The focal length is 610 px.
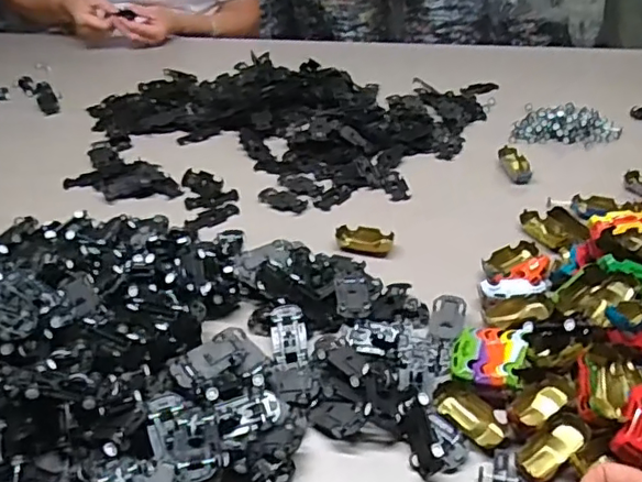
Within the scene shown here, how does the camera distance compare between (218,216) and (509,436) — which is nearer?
(509,436)

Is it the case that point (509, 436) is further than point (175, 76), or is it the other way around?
point (175, 76)

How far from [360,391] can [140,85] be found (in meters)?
0.76

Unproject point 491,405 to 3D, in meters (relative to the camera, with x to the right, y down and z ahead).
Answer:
(0.138, 0.133, 0.488)

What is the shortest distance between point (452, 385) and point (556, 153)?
43.6 centimetres

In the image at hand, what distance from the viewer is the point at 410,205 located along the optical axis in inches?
29.26

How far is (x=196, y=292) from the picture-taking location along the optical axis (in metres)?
0.59

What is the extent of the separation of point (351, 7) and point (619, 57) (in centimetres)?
151.2

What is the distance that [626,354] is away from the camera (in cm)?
51.3

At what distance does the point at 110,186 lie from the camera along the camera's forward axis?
797 millimetres

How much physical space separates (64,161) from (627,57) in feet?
2.87

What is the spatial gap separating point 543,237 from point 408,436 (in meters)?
0.31

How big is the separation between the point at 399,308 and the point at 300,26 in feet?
6.48

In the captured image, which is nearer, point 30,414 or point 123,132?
point 30,414

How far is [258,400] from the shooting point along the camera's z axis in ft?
1.60

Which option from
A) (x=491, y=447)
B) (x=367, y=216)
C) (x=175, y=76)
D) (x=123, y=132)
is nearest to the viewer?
(x=491, y=447)

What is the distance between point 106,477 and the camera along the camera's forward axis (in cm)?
41.9

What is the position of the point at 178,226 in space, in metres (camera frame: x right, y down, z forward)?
(-0.166, -0.017, 0.732)

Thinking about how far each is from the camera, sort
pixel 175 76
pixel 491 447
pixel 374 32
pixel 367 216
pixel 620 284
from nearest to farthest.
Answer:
1. pixel 491 447
2. pixel 620 284
3. pixel 367 216
4. pixel 175 76
5. pixel 374 32

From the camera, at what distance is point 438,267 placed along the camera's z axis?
2.102 feet

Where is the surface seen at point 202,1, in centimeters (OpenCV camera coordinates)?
(-26.8, -54.4, 142.1)

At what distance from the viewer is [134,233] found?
67.3 cm

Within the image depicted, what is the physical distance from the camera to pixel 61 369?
48.2 centimetres
